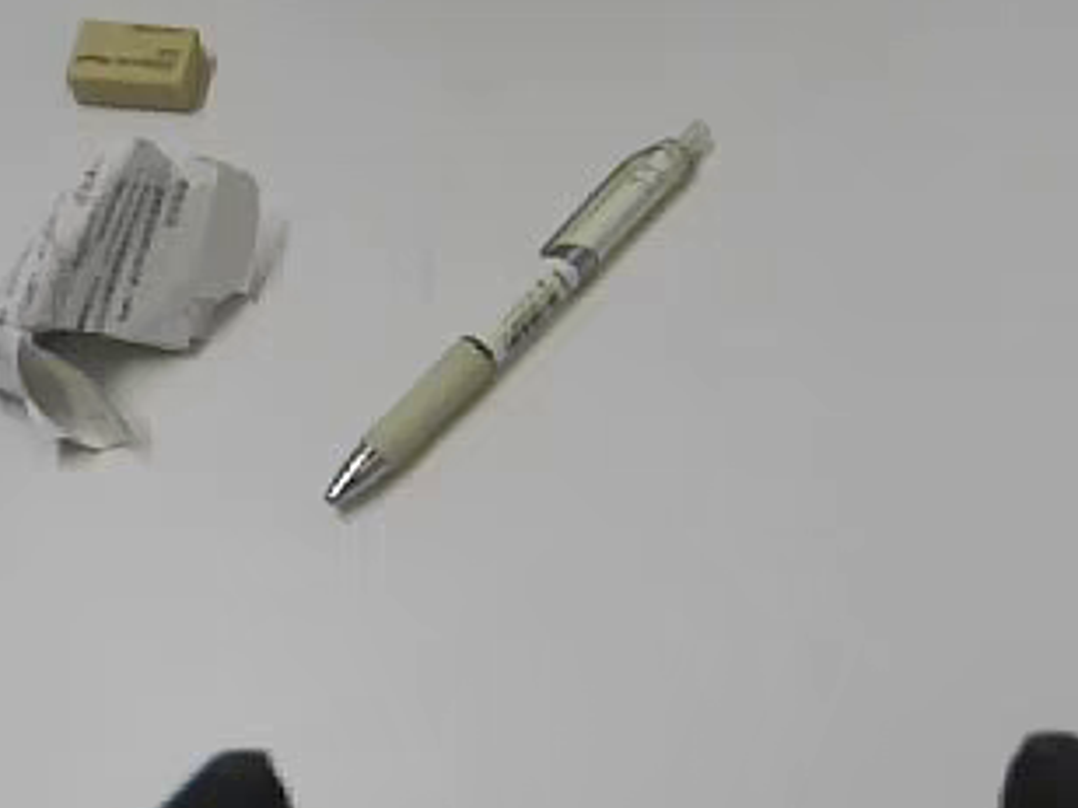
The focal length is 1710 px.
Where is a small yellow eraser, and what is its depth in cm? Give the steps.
Pixel: (148, 68)
Edges: (72, 61), (208, 72)
Size in pixels = √((208 − 72)² + (72 − 61)²) = 136 px
Physical size ≈ 3.5 cm
Depth = focal length × physical size ÷ size in pixels = 1710 × 3.5 ÷ 136 = 44.0 cm
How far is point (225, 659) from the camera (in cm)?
38.6
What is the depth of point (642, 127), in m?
0.46
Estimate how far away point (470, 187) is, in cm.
45.3
